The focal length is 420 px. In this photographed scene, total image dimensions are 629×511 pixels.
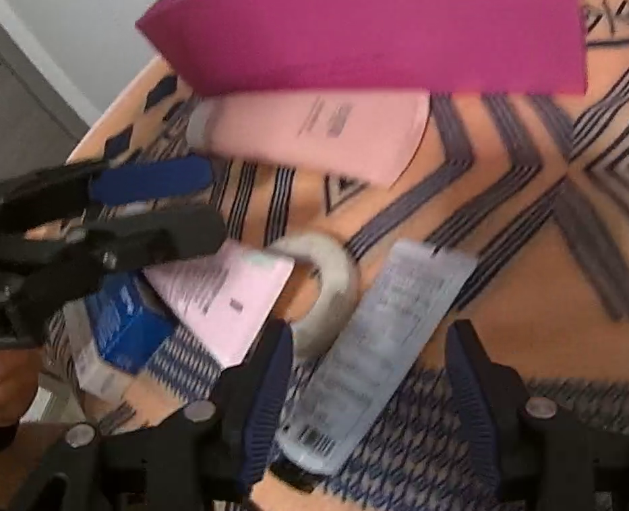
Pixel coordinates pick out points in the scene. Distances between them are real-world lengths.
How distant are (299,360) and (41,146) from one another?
1481mm

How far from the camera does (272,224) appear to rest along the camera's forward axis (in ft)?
0.712

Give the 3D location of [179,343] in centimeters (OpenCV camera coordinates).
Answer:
(-7.1, 4.6, 20.5)

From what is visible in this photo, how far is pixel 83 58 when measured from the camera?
1.014m

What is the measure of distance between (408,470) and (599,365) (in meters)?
0.070

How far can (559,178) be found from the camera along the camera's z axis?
5.72 inches

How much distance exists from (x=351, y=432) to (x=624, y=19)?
0.878 feet

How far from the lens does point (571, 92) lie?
0.527 feet

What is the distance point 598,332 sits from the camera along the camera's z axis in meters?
0.109

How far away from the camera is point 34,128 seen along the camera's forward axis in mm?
1163

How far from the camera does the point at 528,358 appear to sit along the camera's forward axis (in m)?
0.118

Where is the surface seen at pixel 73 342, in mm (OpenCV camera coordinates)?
(-144, 53, 214)

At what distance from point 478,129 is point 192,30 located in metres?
0.193

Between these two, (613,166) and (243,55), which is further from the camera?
(243,55)

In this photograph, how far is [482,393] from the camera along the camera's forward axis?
0.267 feet

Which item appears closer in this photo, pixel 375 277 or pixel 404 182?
pixel 375 277

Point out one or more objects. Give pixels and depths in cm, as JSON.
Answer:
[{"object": "white tube", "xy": [377, 344], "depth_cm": 15.0}, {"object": "blue carton", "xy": [127, 330], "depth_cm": 19.4}]

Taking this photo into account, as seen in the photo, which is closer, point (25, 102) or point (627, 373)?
point (627, 373)
